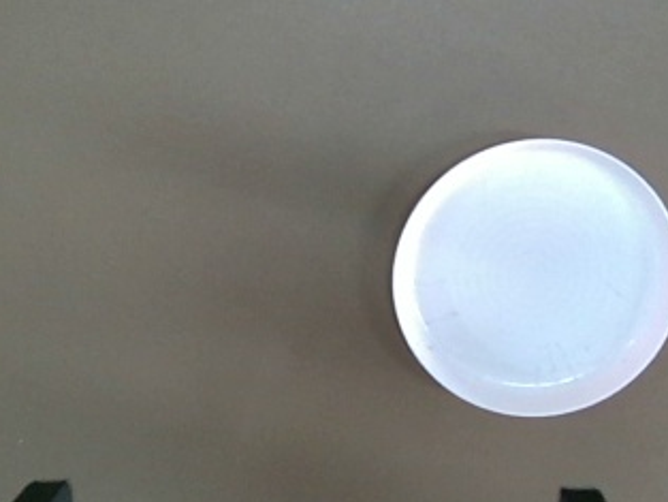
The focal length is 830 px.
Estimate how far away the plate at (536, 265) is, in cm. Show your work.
Physical span: about 18.5 cm
Opposite edges: (537, 139), (537, 415)
Apparent span = 415 - 139 = 276 px
Distance from the camera = focal length * physical span / apparent span = 830 * 18.5 / 276 = 55.6 cm
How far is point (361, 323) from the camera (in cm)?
55.9
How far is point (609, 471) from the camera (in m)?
0.576
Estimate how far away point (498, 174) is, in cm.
52.8
